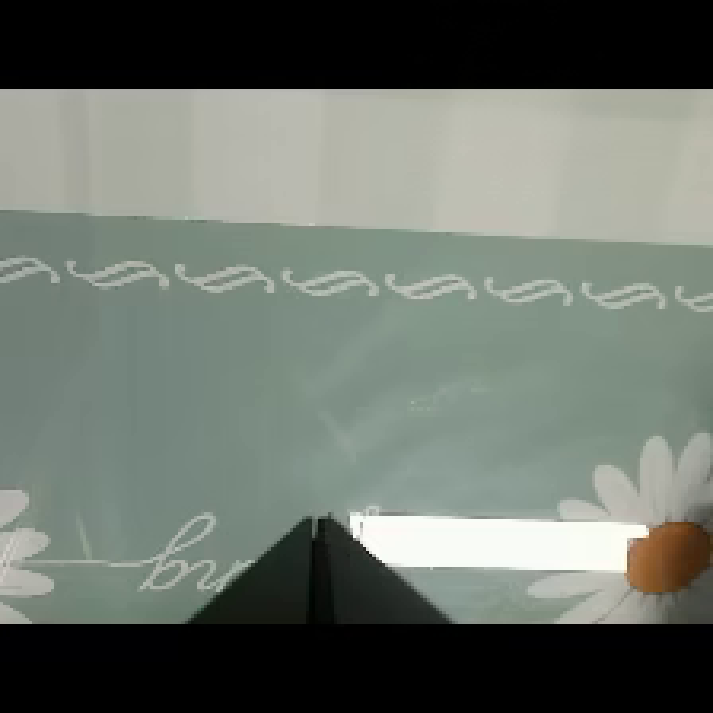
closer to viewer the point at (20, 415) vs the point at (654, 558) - The point at (20, 415)
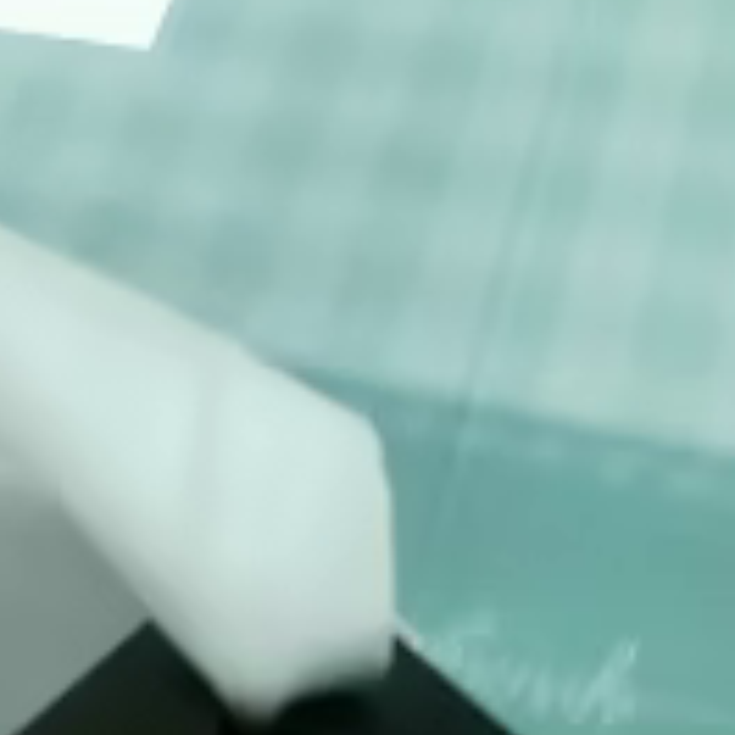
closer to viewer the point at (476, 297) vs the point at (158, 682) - The point at (158, 682)
